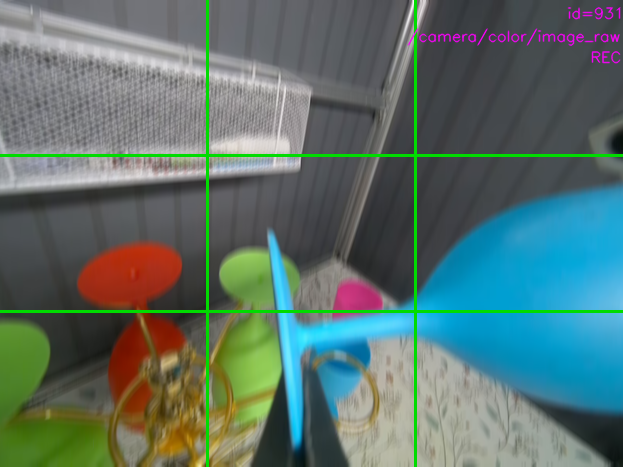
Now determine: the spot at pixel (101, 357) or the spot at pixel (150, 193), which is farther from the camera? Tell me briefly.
I think the spot at pixel (101, 357).
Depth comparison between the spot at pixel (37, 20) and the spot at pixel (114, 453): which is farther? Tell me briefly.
The spot at pixel (37, 20) is more distant.
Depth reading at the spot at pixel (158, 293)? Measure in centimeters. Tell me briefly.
Roughly 20.2 centimetres from the viewpoint.
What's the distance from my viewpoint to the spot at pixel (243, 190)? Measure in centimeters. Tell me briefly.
It's about 52.3 centimetres away.
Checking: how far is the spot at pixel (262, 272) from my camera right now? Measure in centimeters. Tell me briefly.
The camera is 25.3 centimetres from the spot at pixel (262, 272).
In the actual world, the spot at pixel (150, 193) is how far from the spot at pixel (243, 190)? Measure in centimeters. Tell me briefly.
Looks like 17.2 centimetres.
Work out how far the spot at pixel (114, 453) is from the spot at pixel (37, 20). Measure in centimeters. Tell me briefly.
Approximately 33.8 centimetres.
